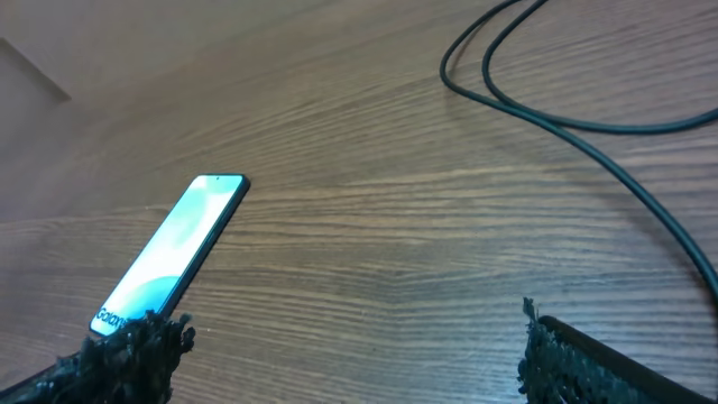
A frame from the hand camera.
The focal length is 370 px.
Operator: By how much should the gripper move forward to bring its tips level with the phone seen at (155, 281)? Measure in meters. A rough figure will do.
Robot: 0.16 m.
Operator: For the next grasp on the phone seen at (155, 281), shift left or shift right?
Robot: Left.
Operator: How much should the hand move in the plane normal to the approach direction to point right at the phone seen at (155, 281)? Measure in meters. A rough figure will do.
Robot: 0.16 m to the left / 0.10 m down.
